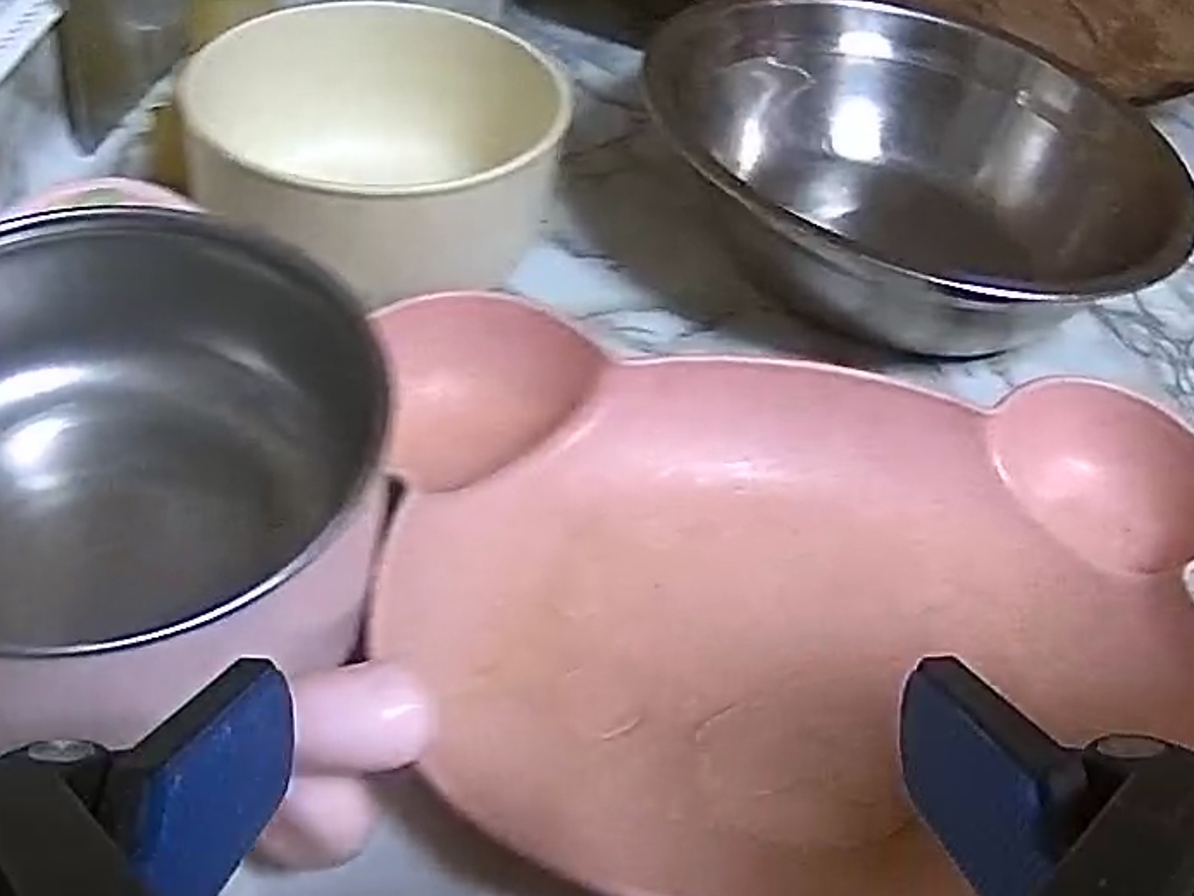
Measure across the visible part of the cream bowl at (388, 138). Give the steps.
True span ≈ 11.6 cm
Opposite edges: (175, 100), (552, 192)
Apparent span = √((552 − 175)² + (192 − 100)²) = 388 px
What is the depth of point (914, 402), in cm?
33.9
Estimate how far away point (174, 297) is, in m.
0.288
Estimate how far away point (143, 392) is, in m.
0.290
